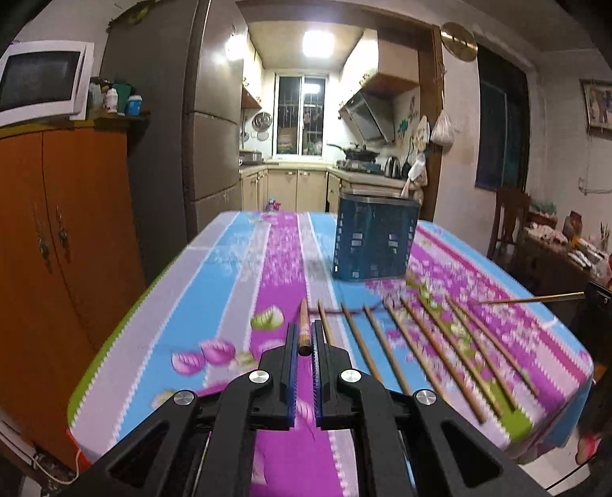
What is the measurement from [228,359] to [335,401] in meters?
0.205

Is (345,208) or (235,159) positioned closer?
(345,208)

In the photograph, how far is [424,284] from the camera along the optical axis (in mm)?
408

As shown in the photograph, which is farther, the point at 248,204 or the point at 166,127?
the point at 248,204

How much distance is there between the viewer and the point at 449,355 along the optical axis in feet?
0.802

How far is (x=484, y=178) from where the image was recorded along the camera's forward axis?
1.533 meters

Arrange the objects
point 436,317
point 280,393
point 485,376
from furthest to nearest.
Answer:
point 436,317, point 485,376, point 280,393

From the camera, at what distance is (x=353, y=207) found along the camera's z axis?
1.198 feet

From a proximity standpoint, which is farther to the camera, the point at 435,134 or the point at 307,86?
the point at 307,86

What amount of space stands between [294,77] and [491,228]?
333.6 centimetres

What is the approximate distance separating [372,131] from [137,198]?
239.7 cm

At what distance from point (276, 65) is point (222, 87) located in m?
2.710

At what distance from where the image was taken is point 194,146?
795mm

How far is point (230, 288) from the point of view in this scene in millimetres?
370

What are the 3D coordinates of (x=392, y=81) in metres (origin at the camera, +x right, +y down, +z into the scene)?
(0.712, -1.398, 1.606)

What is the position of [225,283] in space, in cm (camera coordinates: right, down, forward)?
(-13.1, 5.6, 38.3)

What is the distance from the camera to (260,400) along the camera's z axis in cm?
6.7

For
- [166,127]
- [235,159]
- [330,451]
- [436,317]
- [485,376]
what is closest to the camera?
[330,451]

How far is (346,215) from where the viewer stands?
1.230 feet

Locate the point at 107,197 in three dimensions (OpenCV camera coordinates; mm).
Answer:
(-680, -189, 632)

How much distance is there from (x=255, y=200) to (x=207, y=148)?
142.5 centimetres

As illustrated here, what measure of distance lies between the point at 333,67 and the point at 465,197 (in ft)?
8.841

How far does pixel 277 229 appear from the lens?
65.2 centimetres
